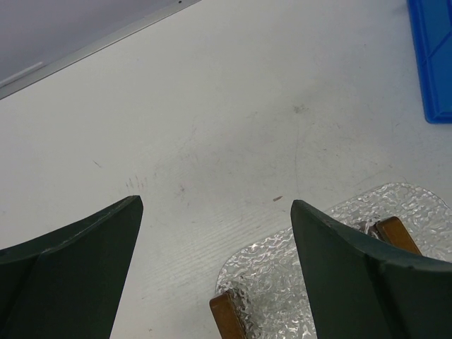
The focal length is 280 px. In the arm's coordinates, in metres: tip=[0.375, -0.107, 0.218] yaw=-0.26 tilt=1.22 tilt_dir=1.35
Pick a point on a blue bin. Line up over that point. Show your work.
Blue bin: pixel (431, 15)
Where the gripper would land: (241, 240)
Error right in the picture ≈ 0.250 m
Error up in the picture ≈ 0.275 m
Picture right, in the arm's axes = (cos(yaw), sin(yaw)) = (cos(-0.26), sin(-0.26)) = (0.966, -0.257)
Picture up, in the arm's axes = (-sin(yaw), cos(yaw)) = (0.257, 0.966)
Move = error right · picture right + error up · picture up = 0.250 · (0.966, -0.257) + 0.275 · (0.257, 0.966) = (0.312, 0.201) m
New position = tip + move = (0.375, -0.107) + (0.312, 0.201) = (0.687, 0.094) m
Length of the move = √(0.312² + 0.201²) = 0.371 m
Lined up before moving (within 0.02 m)? 0.371 ≥ 0.02, so no
